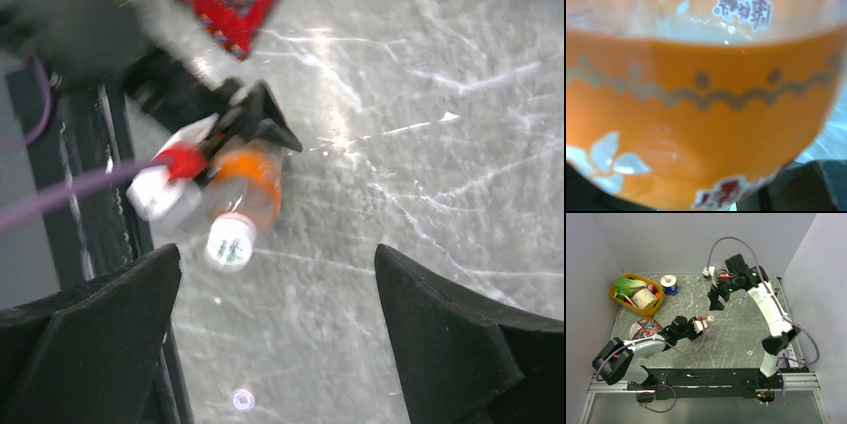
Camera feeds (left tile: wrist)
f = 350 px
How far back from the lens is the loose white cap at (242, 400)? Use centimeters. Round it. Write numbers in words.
forty-eight centimetres
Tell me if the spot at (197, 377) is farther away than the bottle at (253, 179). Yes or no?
yes
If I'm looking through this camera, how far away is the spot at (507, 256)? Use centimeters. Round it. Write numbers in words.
forty-four centimetres
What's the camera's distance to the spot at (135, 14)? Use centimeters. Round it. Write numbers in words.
nineteen centimetres
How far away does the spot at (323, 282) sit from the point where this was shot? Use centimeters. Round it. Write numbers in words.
forty-six centimetres
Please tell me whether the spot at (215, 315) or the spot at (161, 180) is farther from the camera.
the spot at (215, 315)
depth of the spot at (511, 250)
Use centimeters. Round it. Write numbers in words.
forty-four centimetres
